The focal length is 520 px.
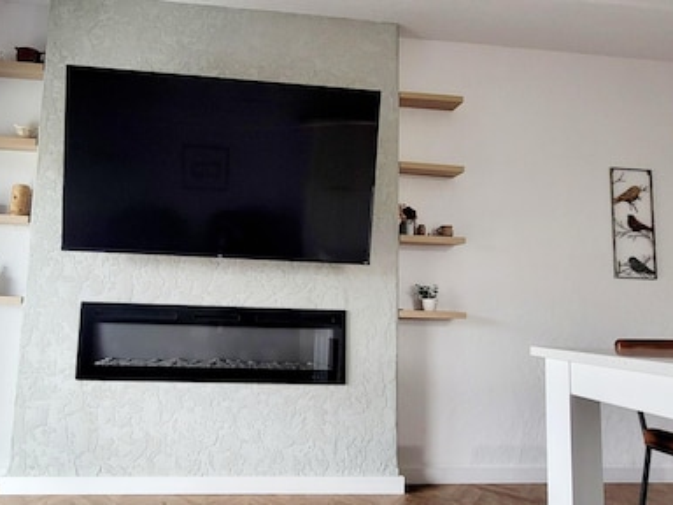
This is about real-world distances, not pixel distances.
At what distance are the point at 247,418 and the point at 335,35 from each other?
2169mm

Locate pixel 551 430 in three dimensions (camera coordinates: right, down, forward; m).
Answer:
(0.67, 0.57, 1.77)

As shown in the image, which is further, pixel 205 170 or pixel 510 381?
pixel 510 381

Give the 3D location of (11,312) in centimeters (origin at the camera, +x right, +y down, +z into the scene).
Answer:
(-174, 32, 261)

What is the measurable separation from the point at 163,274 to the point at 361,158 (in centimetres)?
119

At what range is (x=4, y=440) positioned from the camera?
99.9 inches

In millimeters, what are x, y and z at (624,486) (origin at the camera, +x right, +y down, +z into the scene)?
(1616, 1330, 3206)

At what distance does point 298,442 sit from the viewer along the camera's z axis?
2709 mm

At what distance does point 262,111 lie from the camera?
2.60 metres

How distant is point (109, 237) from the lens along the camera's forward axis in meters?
2.46

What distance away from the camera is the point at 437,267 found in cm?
321

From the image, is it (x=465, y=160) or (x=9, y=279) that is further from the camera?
(x=465, y=160)

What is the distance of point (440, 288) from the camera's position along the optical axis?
3209 millimetres

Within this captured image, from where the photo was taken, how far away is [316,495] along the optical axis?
2.67 meters

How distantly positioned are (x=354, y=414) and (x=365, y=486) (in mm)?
360

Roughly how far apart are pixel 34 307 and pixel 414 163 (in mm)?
2198

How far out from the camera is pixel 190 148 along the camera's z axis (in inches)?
99.8

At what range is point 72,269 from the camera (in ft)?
8.37

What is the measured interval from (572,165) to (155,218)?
257cm

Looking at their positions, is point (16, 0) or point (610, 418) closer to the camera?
point (16, 0)

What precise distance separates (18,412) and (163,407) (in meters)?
0.71
